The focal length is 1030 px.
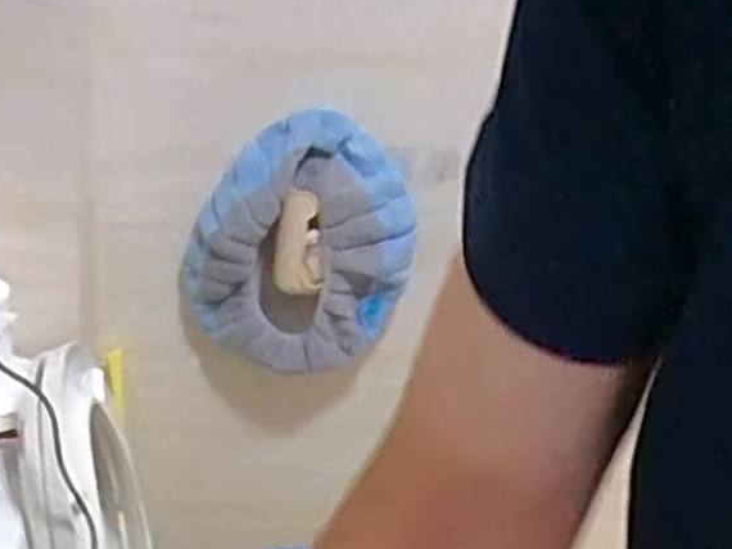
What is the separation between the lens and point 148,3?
4.582 ft

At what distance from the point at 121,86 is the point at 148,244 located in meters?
0.224

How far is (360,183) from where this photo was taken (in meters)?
1.447

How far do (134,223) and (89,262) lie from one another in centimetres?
9.1

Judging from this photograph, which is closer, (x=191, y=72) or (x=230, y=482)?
(x=191, y=72)

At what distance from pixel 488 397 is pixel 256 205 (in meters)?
1.102

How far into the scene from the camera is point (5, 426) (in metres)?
1.081

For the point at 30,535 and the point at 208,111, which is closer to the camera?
the point at 30,535

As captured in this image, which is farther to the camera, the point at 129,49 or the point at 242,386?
the point at 242,386

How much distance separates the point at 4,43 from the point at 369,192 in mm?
513

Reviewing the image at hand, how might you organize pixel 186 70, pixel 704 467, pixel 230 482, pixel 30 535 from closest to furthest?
pixel 704 467, pixel 30 535, pixel 186 70, pixel 230 482

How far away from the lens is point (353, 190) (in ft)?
4.716

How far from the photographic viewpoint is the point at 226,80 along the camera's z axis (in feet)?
4.966

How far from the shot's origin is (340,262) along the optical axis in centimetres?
146.6

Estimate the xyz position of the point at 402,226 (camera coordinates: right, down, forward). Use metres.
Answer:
(0.050, -0.066, 1.465)

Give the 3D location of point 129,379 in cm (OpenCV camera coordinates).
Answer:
(-35.8, 15.9, 153.2)

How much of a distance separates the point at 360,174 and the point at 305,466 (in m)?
0.511

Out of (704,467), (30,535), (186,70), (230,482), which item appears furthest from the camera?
(230,482)

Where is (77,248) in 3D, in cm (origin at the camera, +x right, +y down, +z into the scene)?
(-38.2, -3.4, 135.3)

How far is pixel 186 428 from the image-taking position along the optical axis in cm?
159.4

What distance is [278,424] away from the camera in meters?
1.646

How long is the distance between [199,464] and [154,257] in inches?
13.42

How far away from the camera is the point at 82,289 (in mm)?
1387
